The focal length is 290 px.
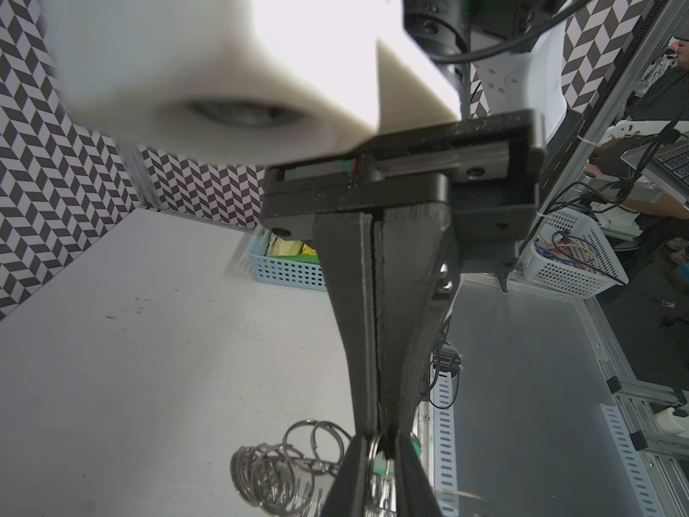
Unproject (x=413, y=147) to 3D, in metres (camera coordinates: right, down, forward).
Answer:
(0.025, -0.036, 0.101)

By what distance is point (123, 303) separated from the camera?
620 mm

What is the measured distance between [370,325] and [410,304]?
0.02 metres

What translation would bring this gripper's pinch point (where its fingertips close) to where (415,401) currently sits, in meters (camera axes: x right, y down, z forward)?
(0.019, -0.006, 0.012)

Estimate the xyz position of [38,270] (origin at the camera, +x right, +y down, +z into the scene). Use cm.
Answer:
(-58.1, 2.4, 60.8)

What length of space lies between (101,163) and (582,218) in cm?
123.4

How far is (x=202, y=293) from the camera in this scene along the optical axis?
0.66 metres

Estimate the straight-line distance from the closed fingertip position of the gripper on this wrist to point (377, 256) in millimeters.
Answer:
57

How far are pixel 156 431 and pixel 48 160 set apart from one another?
1.632 feet

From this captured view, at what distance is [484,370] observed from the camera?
0.58m

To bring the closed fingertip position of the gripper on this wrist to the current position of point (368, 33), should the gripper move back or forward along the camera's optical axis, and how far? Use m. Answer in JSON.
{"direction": "back", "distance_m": 0.044}

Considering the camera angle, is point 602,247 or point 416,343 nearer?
point 416,343

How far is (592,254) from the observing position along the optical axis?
0.76 meters

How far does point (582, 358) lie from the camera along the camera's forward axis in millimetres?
632

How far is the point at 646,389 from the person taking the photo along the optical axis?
0.57 m

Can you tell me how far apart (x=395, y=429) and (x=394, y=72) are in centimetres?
9.5

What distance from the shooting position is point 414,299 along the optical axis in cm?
9.3

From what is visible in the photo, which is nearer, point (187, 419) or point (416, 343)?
point (416, 343)

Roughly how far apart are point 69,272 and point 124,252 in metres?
0.10

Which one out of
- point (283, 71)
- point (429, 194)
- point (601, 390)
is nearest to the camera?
point (283, 71)

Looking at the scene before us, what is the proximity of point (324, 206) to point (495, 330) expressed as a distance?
2.255 ft

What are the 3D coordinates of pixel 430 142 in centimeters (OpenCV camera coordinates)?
(3.0, -3.7, 9.9)

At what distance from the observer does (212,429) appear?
46.8 centimetres

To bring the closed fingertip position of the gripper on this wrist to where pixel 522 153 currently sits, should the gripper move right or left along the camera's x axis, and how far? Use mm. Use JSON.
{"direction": "right", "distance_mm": 51}

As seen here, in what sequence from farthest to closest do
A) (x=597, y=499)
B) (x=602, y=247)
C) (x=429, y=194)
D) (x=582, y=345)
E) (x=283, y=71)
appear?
(x=602, y=247)
(x=582, y=345)
(x=597, y=499)
(x=429, y=194)
(x=283, y=71)

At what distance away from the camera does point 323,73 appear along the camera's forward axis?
0.04m

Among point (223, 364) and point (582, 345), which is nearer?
point (223, 364)
